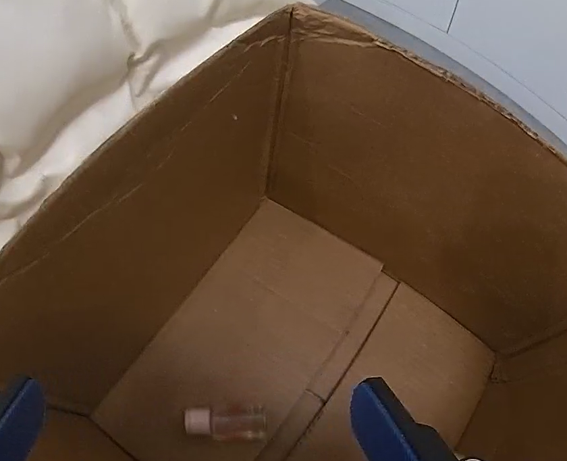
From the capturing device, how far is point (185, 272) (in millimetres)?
320

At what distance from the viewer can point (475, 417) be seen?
0.326m

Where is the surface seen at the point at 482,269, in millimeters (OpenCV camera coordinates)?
(158, 26, 300)

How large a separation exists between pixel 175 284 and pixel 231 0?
0.774ft

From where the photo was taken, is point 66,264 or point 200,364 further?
point 200,364

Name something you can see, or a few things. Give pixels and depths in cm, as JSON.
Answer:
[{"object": "pink cap", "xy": [198, 421], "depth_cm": 29.8}, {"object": "open brown cardboard box", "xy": [434, 189], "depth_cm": 27.7}]

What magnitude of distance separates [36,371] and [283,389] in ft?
0.647

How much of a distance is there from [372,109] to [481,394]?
273mm

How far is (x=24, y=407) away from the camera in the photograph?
82 mm

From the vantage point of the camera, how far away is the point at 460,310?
13.93 inches

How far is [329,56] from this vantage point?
0.806 ft

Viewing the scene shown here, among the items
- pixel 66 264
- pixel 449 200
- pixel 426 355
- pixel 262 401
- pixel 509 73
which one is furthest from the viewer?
pixel 509 73

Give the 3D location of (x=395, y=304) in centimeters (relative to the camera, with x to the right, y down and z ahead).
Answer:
(10.4, 6.5, 37.0)

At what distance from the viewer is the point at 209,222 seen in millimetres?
313

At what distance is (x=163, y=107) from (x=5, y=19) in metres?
0.143

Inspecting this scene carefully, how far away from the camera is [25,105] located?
0.227 m

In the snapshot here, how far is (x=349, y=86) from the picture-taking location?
0.837 ft

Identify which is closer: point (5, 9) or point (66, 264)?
point (66, 264)
